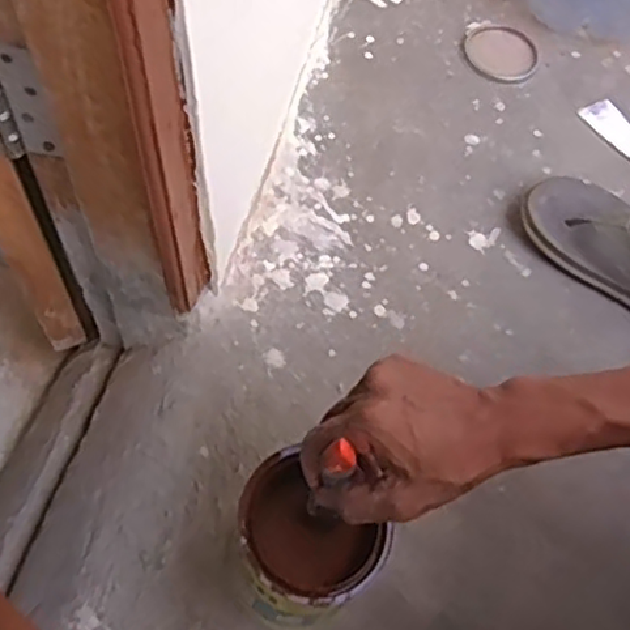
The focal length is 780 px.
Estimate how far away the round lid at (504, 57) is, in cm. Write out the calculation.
Edges: (461, 52), (538, 52)
Actual size ~ 9.8 cm
Size in the image = 538 - 461 = 77 px
Distance from the camera = focal length * actual size / size in the image = 780 * 9.8 / 77 = 99.3 cm
